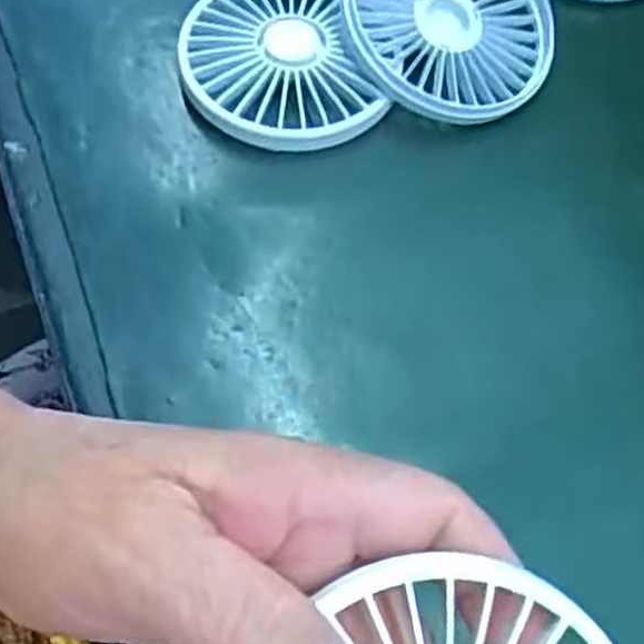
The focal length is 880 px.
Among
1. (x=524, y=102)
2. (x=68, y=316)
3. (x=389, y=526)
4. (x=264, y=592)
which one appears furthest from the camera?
(x=524, y=102)

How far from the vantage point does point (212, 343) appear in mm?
303

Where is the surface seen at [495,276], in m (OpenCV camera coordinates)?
(0.063, -0.016, 0.323)

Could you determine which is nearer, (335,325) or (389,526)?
(389,526)

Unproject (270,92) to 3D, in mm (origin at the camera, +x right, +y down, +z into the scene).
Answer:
(-20, -91, 355)

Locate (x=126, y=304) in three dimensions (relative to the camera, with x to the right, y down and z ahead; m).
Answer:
(-0.068, -0.006, 0.308)

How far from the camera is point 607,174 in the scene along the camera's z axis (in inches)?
13.52

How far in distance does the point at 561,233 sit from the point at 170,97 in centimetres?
16.0

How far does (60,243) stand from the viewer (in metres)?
0.319

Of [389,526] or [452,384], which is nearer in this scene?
[389,526]

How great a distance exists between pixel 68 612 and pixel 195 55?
0.818ft

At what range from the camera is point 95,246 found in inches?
12.61

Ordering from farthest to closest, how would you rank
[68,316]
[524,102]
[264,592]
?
1. [524,102]
2. [68,316]
3. [264,592]

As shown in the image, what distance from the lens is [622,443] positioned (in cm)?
29.7

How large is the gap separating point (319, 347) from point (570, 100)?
15.5cm

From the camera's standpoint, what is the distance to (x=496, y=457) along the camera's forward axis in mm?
298

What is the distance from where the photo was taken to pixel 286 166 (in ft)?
1.120

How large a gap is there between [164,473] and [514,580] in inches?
3.06

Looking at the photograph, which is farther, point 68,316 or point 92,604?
point 68,316

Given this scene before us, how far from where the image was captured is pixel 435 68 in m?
0.364

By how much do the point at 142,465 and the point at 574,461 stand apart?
0.170 metres

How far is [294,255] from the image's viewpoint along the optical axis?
0.318 meters

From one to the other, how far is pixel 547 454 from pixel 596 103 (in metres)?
0.155
